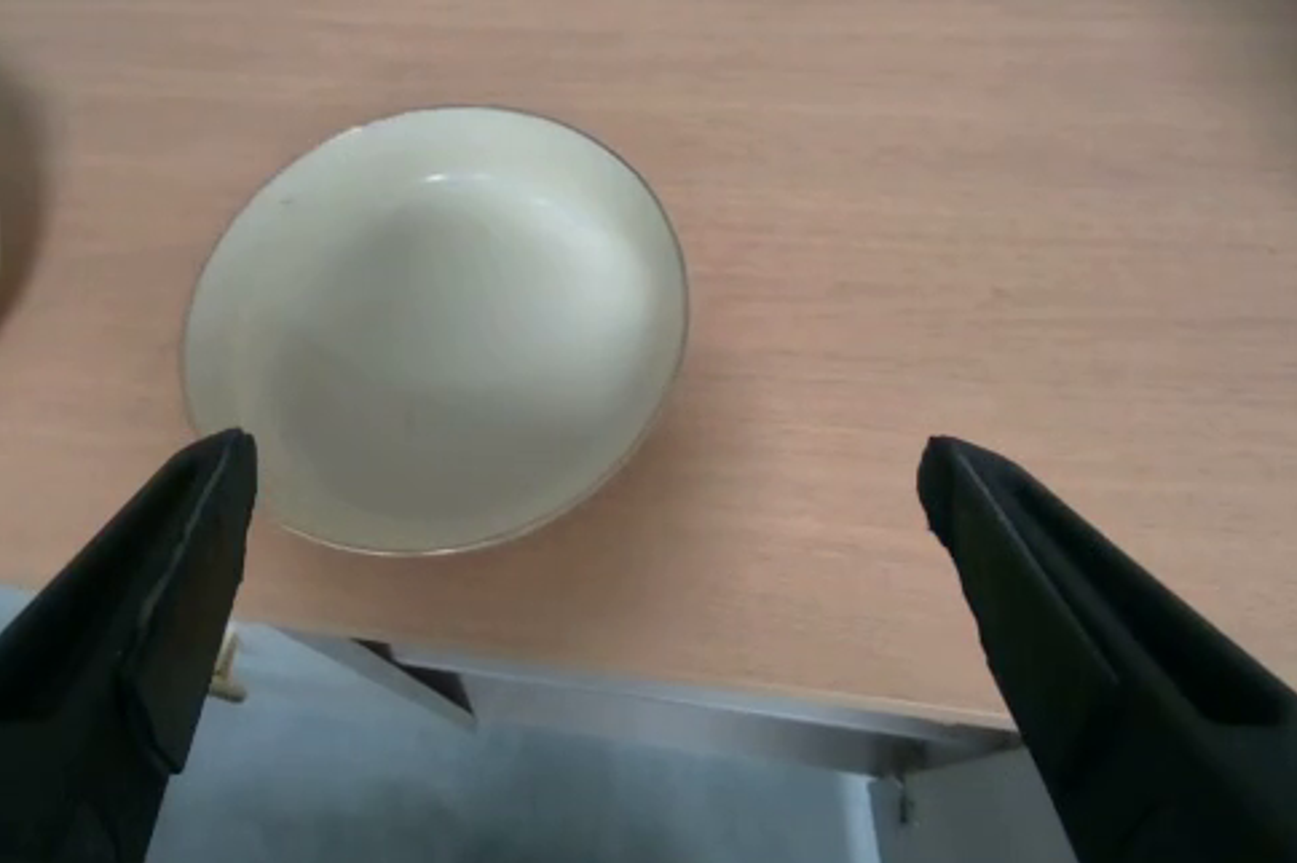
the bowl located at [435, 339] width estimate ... 15 cm.
